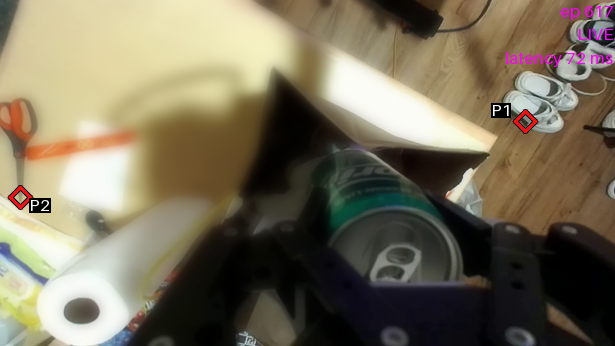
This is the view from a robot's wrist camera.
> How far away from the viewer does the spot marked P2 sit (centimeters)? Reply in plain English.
Its depth is about 69.9 cm.
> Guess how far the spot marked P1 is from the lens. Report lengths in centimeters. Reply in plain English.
142.4 cm, roughly.
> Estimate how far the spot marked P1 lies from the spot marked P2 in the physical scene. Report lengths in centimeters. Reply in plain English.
Approximately 163.4 cm.
